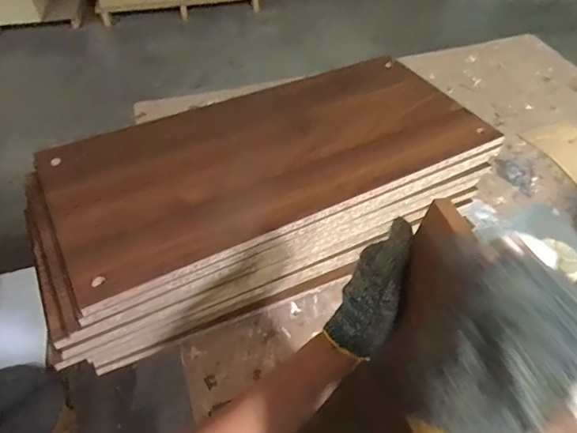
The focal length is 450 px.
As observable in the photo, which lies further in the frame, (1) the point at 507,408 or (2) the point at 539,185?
(2) the point at 539,185

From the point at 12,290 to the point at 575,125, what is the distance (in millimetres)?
1951

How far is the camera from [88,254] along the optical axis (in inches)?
23.18

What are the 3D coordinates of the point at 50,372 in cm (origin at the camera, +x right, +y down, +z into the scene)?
(-72.5, 47.6, 138.5)

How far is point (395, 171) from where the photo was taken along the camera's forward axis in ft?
2.344

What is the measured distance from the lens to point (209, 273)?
610 millimetres

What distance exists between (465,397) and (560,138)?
0.995 m

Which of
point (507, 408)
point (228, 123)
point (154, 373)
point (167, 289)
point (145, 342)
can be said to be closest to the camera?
point (507, 408)

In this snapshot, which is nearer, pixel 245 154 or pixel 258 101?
pixel 245 154

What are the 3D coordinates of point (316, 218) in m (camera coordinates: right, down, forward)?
(0.040, 0.003, 0.643)

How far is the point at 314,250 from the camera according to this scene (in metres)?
0.698

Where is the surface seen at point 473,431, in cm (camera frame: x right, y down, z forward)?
(10.4, 12.0, 25.4)

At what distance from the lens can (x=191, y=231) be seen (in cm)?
62.2

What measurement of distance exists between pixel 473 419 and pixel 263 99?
679mm

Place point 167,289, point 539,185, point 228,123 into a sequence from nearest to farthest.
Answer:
point 167,289 → point 228,123 → point 539,185

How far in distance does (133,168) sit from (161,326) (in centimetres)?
24.6

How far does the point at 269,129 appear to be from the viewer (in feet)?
2.528

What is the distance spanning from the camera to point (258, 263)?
0.653 meters

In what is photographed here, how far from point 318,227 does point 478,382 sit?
0.415 meters

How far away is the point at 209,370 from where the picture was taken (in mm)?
693

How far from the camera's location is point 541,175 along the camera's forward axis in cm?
98.5

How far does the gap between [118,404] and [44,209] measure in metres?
1.007
